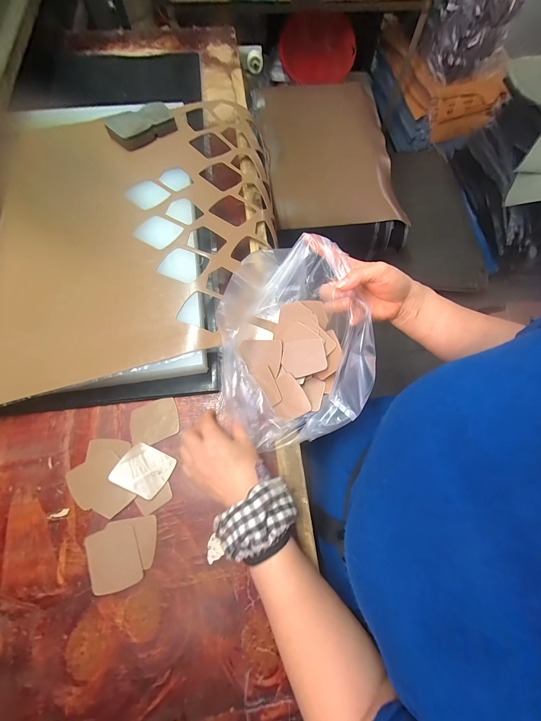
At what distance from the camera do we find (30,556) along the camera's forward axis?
33.3cm

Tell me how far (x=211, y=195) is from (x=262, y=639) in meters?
0.656

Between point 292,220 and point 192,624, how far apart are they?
1.148 meters

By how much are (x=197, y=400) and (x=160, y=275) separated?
203 mm

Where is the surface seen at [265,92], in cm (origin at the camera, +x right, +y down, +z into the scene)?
(-2.3, -117.7, 118.5)

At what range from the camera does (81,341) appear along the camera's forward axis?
403mm

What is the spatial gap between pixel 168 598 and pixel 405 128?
255.1cm

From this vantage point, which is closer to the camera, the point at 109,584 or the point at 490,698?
the point at 490,698

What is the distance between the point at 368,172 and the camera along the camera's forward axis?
118.8 centimetres

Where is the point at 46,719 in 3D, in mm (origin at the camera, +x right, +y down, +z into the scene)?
(-238, 381, 286)

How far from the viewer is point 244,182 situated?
0.521 metres

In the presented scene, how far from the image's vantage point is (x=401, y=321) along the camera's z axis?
14.15 inches

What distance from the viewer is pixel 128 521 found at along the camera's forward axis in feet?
1.134

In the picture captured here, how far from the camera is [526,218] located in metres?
1.165

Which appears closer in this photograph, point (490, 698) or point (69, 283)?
point (490, 698)

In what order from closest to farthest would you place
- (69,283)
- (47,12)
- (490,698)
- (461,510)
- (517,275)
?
(490,698), (461,510), (69,283), (47,12), (517,275)

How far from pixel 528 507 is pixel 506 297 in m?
1.702

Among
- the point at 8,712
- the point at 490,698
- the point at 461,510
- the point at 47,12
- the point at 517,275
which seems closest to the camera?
the point at 490,698

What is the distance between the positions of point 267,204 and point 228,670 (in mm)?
694

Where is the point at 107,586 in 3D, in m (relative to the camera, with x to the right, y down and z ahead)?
(-0.195, 0.271, 0.323)

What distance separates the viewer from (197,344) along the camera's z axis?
1.267 ft

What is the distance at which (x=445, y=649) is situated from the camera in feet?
0.455

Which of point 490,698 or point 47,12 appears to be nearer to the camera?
point 490,698
